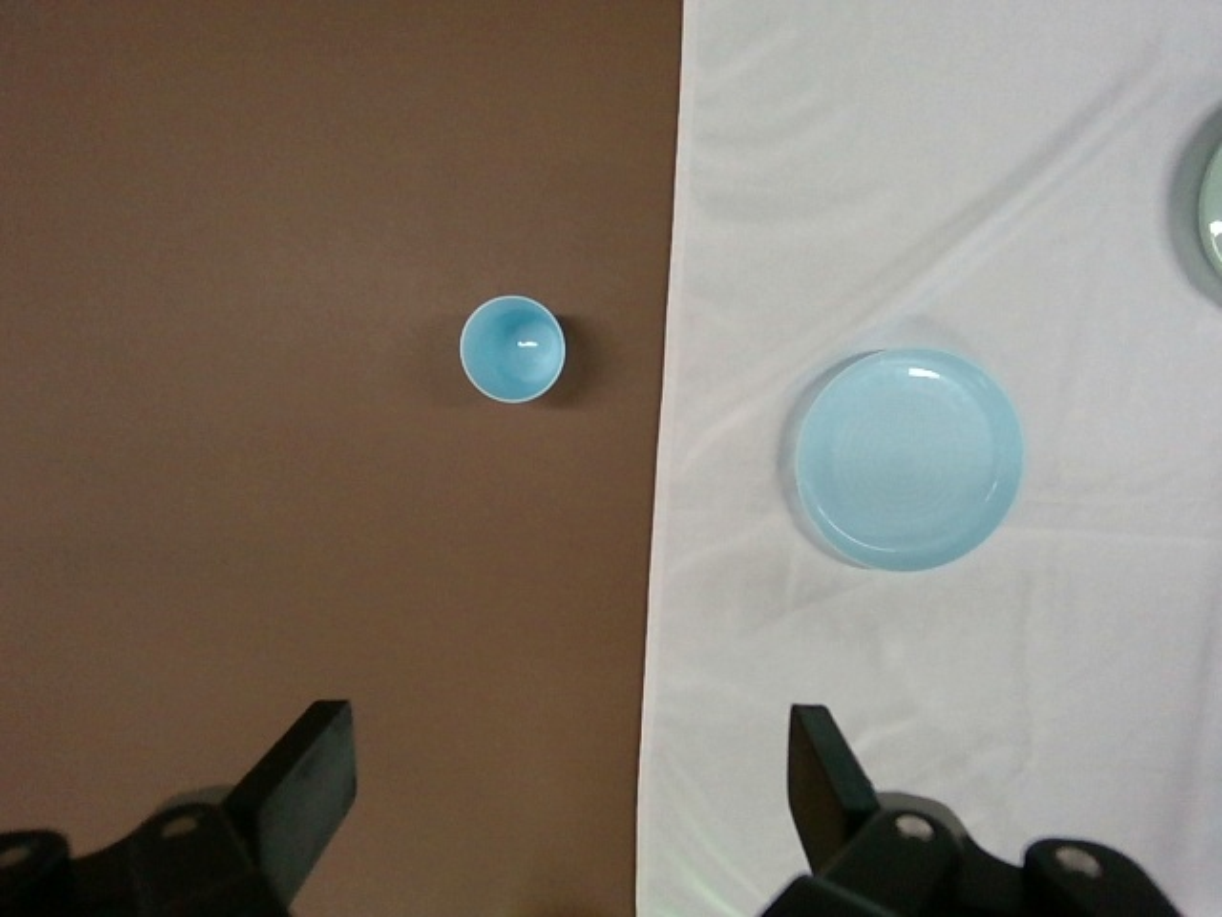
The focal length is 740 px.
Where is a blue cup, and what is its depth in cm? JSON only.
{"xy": [512, 352], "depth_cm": 60.0}
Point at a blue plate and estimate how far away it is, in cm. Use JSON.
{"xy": [909, 459], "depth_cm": 61.1}
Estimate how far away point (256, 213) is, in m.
0.610
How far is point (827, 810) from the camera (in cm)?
12.0
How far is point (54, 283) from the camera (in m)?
0.623
